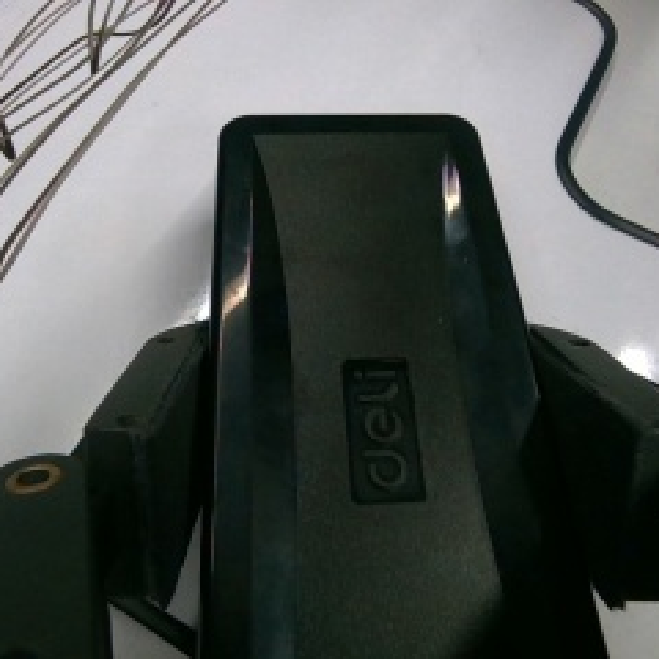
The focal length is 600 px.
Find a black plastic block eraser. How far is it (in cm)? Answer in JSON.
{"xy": [369, 399], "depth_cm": 7.6}
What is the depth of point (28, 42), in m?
0.163
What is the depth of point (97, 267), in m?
0.128
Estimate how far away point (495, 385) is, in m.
0.077
